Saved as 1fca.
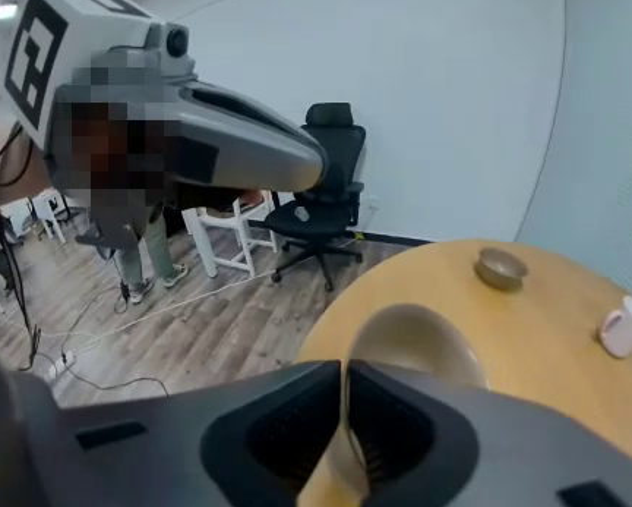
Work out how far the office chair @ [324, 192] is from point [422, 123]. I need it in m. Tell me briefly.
About 0.84 m, straight-line.

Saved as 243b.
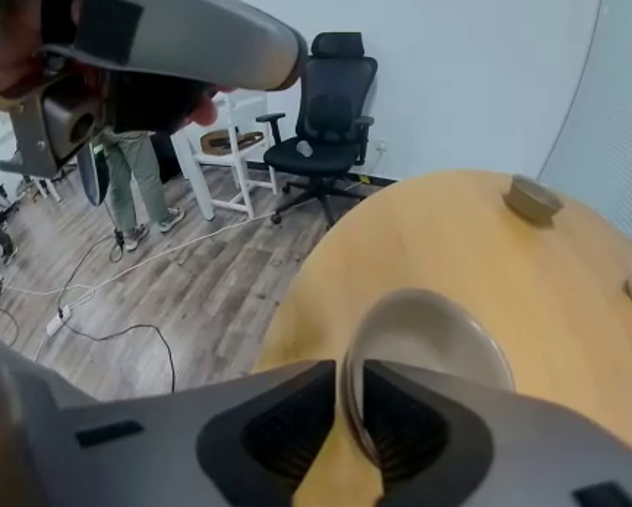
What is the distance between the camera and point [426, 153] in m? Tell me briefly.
Close to 1.43 m.

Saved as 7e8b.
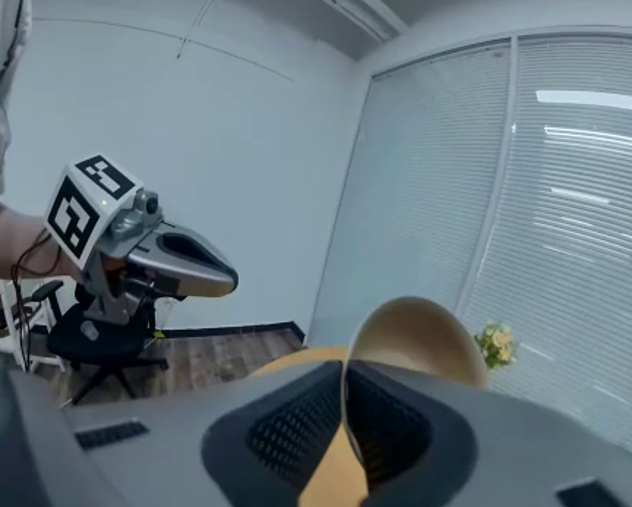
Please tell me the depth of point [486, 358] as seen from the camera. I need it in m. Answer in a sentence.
The camera is 0.44 m from point [486, 358].

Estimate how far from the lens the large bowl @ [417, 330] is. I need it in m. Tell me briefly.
About 0.14 m.

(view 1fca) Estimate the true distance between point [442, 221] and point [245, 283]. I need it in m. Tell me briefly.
roughly 1.58 m

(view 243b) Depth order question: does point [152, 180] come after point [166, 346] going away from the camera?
yep

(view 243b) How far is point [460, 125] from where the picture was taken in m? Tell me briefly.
Roughly 1.18 m.

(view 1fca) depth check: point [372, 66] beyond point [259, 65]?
nope

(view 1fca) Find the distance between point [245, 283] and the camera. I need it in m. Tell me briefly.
1.56 m from the camera.

